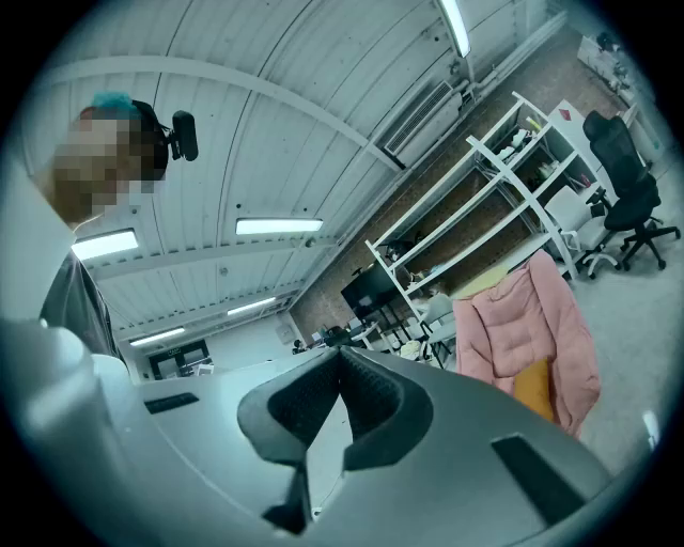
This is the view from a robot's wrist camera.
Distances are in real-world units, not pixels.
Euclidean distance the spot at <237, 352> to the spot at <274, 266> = 3.13 meters.
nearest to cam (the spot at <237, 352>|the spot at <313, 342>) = The spot at <237, 352>.
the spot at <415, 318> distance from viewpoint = 2.88 meters.
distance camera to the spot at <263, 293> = 4.18 meters.
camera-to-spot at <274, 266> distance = 3.51 meters.
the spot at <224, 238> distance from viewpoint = 2.03 meters.
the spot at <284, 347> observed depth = 5.00 meters.
